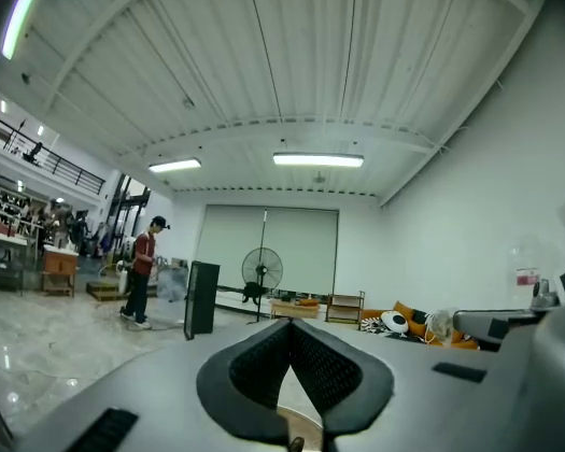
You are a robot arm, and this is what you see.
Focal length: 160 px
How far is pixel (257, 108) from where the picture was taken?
170.2 centimetres.

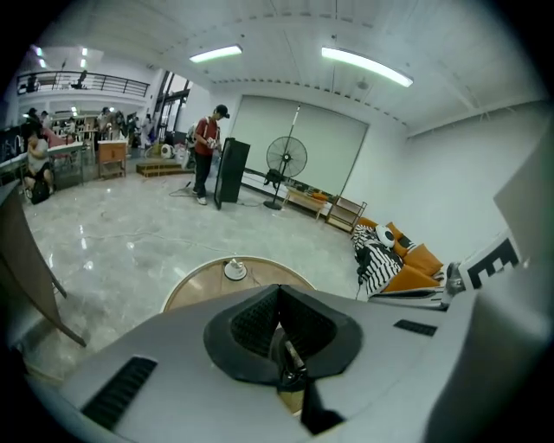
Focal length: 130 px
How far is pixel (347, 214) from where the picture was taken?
292.3 centimetres.

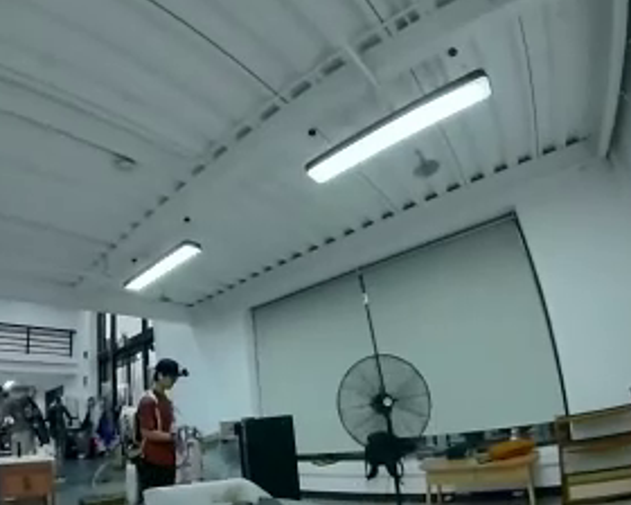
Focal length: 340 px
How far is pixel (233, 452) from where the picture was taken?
338.9 centimetres.

